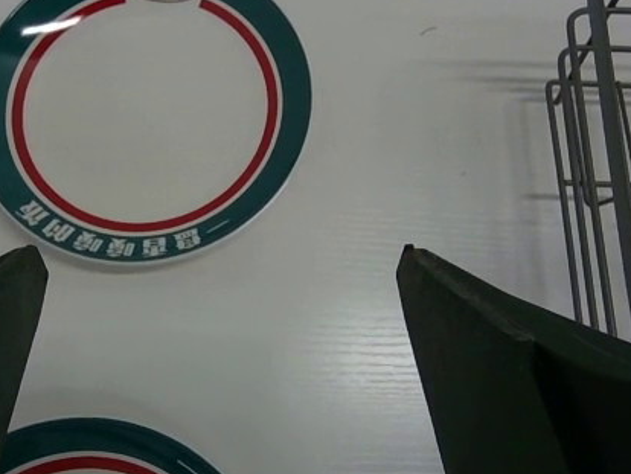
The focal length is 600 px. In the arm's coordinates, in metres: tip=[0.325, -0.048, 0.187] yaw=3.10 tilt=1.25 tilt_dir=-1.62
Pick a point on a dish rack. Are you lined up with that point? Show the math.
Dish rack: at (624, 192)
Going straight down, the gripper lands at: (231, 349)
Error right in the image ≈ 0.161 m
Error up in the image ≈ 0.047 m
Image right, in the arm's axes = (cos(yaw), sin(yaw)) = (cos(3.10), sin(3.10)) = (-0.999, 0.042)
Image up, in the arm's axes = (-sin(yaw), cos(yaw)) = (-0.042, -0.999)
Move = error right × image right + error up × image up = 0.161 × (-0.999, 0.042) + 0.047 × (-0.042, -0.999) = (-0.163, -0.040) m
Goal = tip + move = (0.325, -0.048) + (-0.163, -0.040) = (0.162, -0.088) m
Distance to move = √((-0.163)² + (-0.040)²) = 0.168 m
Lined up (within 0.02 m)? 0.168 ≥ 0.02, so no
